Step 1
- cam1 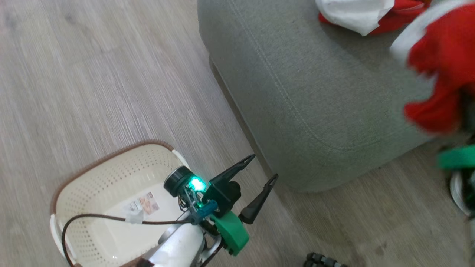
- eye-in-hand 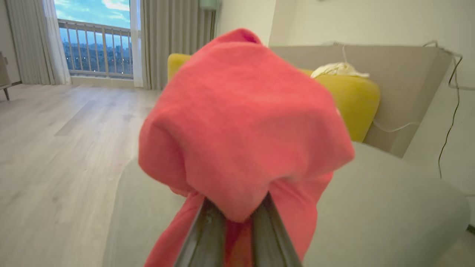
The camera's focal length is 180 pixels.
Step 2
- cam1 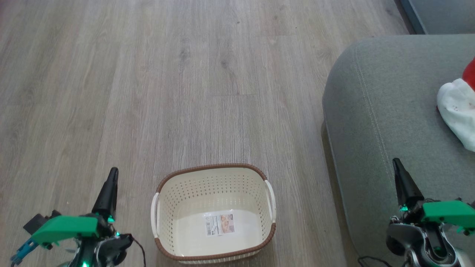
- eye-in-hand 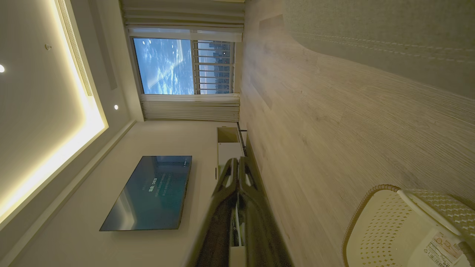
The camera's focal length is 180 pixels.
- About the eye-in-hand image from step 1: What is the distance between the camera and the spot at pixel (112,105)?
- Close to 85.0 in.
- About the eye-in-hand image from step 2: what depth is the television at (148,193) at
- About 79.6 in.
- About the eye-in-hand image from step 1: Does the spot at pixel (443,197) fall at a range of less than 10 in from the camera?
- no
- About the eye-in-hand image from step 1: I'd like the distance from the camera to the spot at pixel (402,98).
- The spot at pixel (402,98) sits about 39.8 in away.
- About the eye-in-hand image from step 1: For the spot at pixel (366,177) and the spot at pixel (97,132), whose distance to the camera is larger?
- The spot at pixel (97,132) is the farther one.
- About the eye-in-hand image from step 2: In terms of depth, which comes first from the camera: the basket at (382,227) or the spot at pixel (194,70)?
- The basket at (382,227), by the look of it.
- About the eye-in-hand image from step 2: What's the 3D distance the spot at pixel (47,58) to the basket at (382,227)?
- About 146.3 in.
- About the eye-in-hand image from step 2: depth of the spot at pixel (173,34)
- Looks like 136.1 in.
